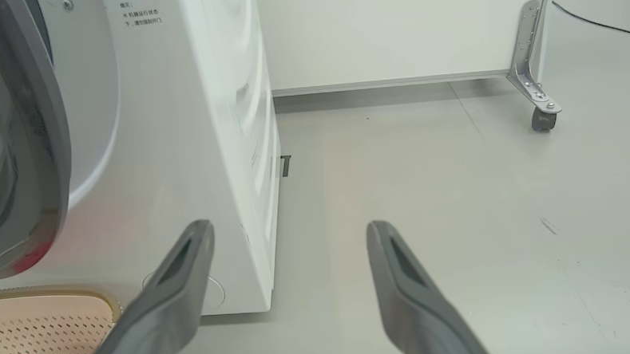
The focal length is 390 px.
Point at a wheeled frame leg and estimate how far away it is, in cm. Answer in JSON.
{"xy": [546, 108], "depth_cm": 77.5}
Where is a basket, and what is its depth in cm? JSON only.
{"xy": [49, 323], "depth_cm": 49.2}
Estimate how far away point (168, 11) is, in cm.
28.1
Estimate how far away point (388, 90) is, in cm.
103.9
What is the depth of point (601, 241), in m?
0.58
